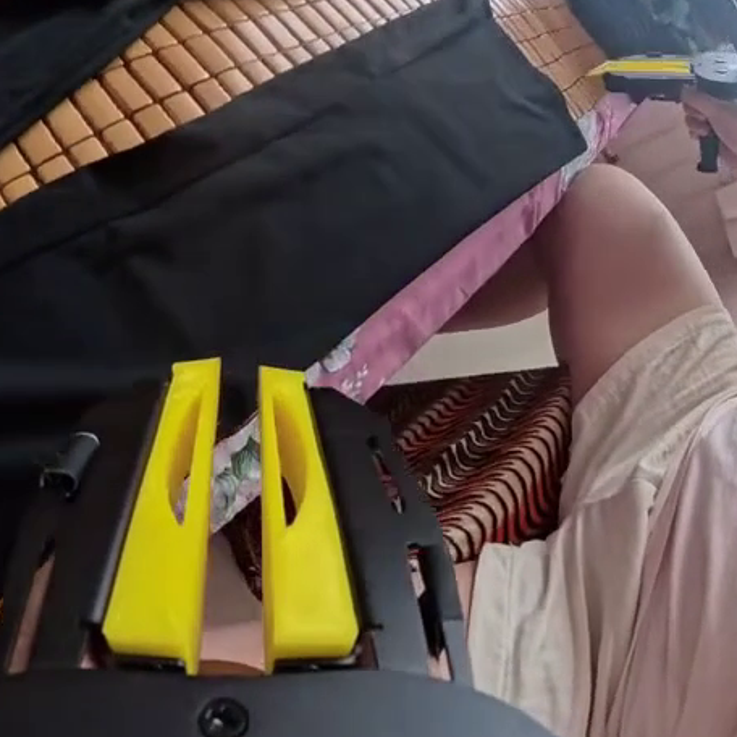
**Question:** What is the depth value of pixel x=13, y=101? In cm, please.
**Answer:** 19.6 cm

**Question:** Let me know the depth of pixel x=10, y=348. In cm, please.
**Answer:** 19.0 cm

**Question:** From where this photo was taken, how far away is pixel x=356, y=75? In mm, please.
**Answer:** 343 mm

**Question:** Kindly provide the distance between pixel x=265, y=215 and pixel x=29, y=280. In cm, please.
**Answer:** 15.2 cm

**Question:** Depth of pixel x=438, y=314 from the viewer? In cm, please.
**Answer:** 39.0 cm

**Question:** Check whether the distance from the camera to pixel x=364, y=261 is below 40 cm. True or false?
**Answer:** true

